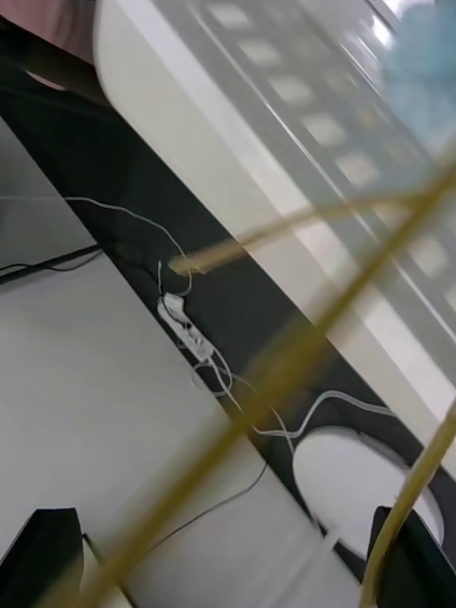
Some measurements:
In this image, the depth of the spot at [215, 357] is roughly 174 cm.
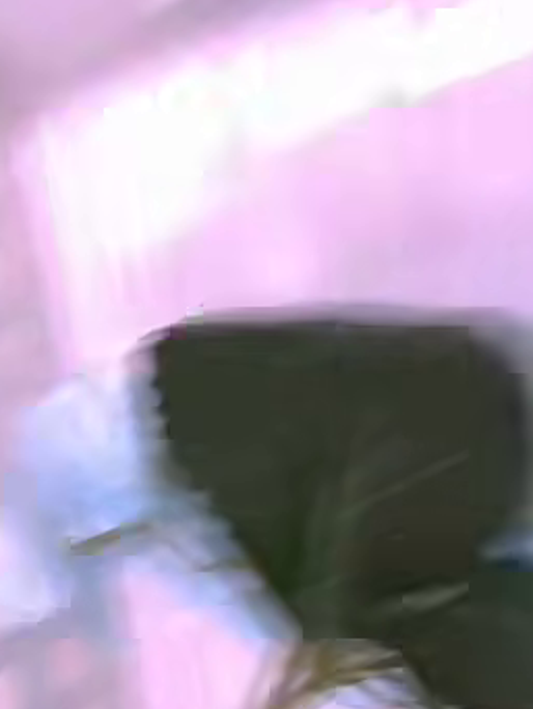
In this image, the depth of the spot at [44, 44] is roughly 27 cm.
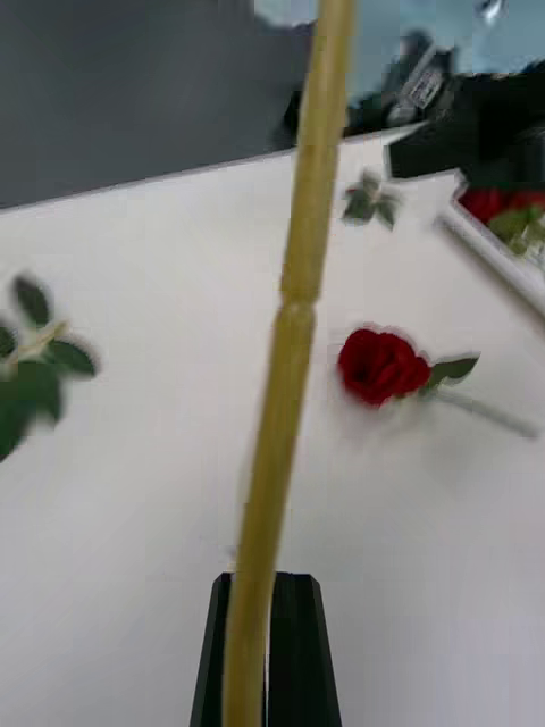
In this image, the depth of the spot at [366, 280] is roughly 59 cm.
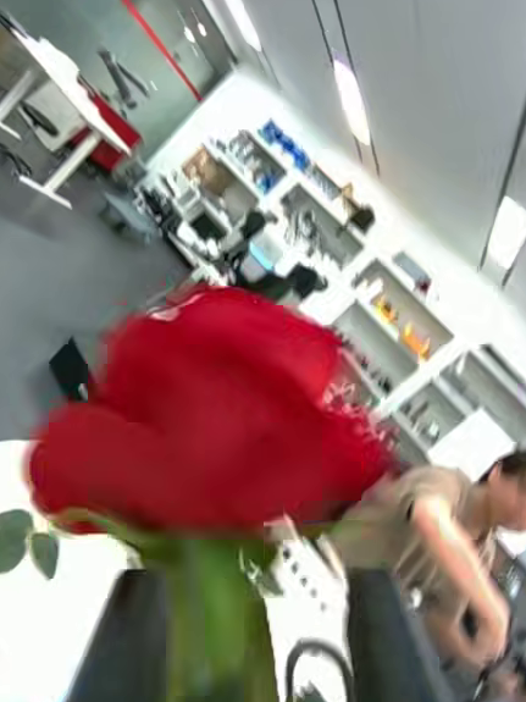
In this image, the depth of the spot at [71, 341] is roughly 229 cm.
